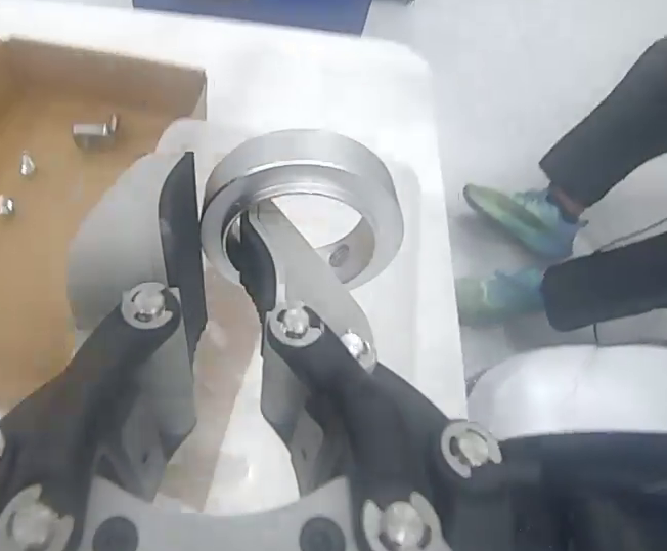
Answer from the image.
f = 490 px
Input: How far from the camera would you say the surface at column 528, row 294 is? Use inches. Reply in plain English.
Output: Along the camera's viewing axis, the surface at column 528, row 294 is 49.5 in out.
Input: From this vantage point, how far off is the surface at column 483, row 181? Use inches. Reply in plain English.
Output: The camera sees the surface at column 483, row 181 at a depth of 62.3 in.
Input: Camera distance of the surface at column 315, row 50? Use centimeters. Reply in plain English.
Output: The surface at column 315, row 50 appears at a camera distance of 57.9 cm.
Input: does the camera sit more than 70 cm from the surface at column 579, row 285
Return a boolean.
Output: True
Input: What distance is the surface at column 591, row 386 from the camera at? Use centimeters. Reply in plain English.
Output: The surface at column 591, row 386 sits 84.7 cm from the camera.
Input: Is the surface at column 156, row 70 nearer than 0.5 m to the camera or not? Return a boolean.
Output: True
